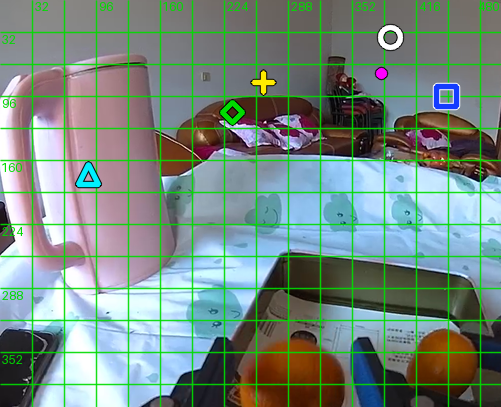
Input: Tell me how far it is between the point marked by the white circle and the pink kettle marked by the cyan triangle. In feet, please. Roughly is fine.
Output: 16
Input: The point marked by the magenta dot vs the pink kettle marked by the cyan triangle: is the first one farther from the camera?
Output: Yes.
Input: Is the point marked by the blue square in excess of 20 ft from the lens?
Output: No.
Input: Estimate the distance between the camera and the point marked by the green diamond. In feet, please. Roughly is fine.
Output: 9
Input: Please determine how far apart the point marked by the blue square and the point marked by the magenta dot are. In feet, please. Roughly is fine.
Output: 3
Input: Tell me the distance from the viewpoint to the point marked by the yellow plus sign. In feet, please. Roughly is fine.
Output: 11
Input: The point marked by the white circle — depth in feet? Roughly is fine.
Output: 12
